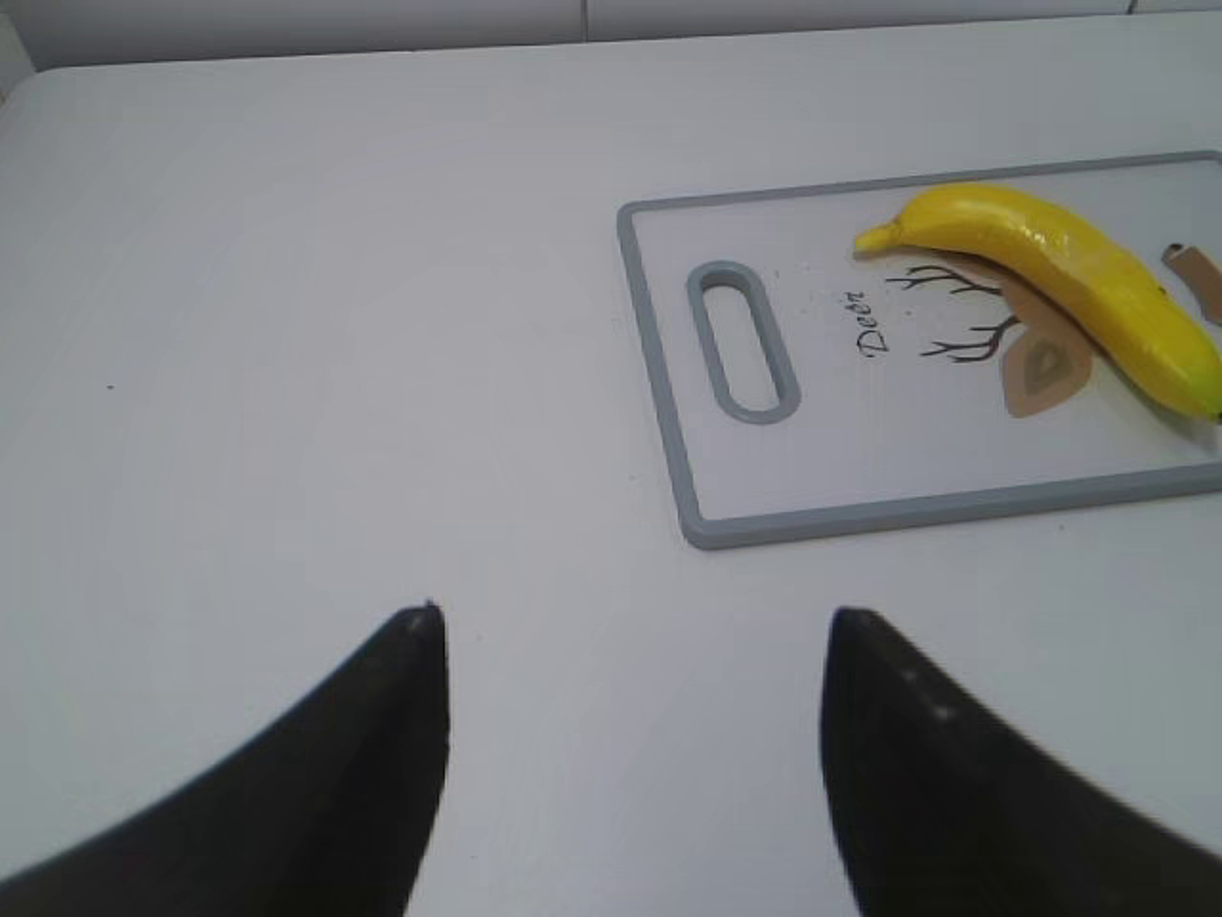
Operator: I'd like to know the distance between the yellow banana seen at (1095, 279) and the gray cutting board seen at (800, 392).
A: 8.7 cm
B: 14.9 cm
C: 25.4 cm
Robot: B
